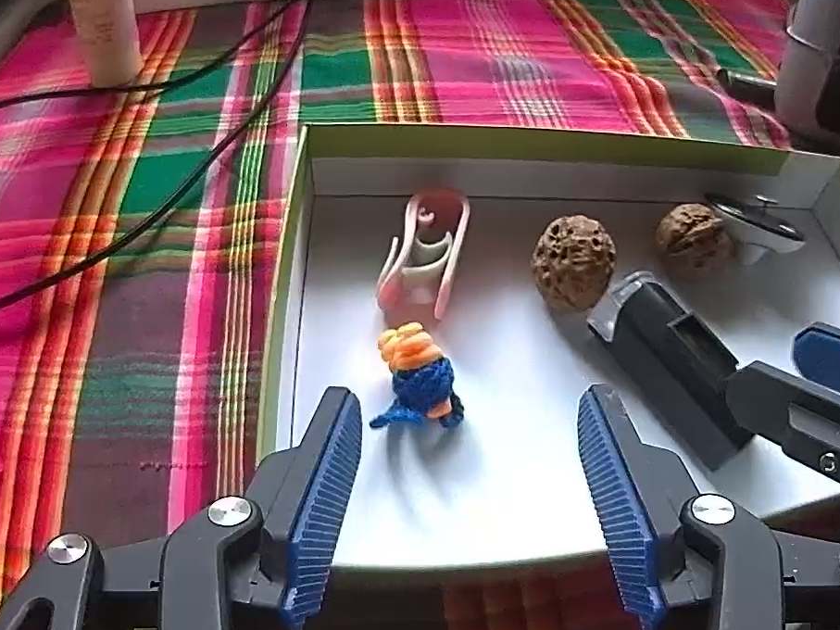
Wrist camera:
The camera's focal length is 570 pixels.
Prompt: To keep a napkin apart from the woven plaid cloth at (100, 409), which side of the photo, right or left, should it be placed on?
Response: right

Prompt: Would turning the camera left swing it toward or away from the woven plaid cloth at (100, 409)?
Response: toward

